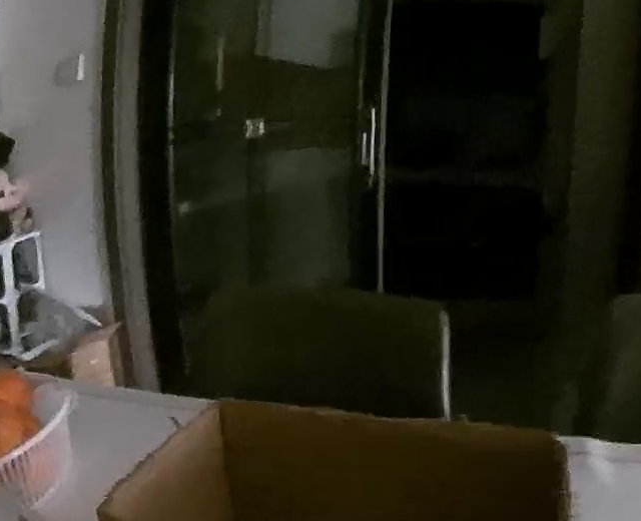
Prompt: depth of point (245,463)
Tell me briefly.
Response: Point (245,463) lies at roughly 40.4 cm from the camera.

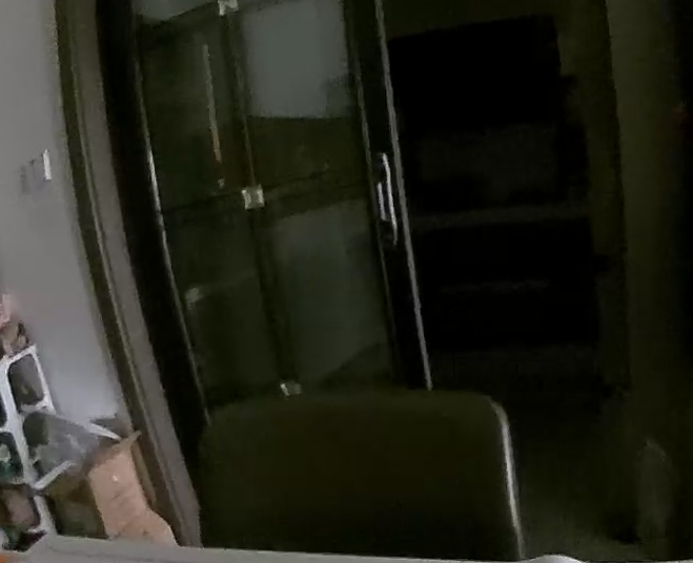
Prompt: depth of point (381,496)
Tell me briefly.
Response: Point (381,496) lies at roughly 60.4 cm from the camera.

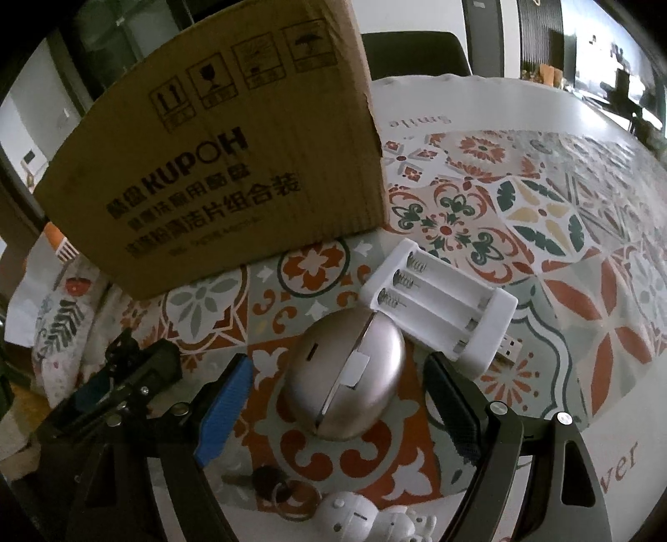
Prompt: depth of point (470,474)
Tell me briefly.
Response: Point (470,474) lies at roughly 8.3 cm from the camera.

